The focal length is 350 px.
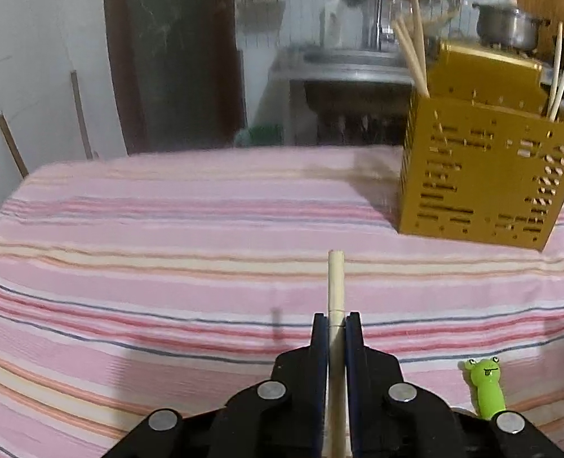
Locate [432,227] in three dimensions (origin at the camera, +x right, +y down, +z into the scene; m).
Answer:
(0.133, -0.002, 0.289)

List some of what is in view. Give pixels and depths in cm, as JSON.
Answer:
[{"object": "striped tabletop", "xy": [167, 241], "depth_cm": 30.3}, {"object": "yellow utensil holder", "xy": [488, 173], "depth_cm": 24.2}, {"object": "striped table", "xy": [111, 275], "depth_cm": 27.2}]

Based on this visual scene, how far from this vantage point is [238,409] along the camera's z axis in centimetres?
6.8

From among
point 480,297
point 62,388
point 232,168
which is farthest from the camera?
point 232,168

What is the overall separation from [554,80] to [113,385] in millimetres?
439

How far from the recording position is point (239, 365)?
20.3 cm

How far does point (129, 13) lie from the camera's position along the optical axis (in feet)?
4.174

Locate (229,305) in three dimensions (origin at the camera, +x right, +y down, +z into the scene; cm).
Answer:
(-3.8, 5.4, 24.3)

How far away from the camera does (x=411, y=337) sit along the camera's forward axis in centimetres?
20.7

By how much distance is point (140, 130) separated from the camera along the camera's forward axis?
1.631m

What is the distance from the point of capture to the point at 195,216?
33.2 cm

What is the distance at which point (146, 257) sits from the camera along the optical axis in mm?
286

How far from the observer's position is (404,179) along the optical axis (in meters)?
0.286

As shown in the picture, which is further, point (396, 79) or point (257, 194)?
point (396, 79)

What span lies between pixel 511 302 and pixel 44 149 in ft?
5.558

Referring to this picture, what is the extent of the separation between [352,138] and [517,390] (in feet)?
3.727

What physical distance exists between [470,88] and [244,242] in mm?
250

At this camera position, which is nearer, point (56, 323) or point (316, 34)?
point (56, 323)
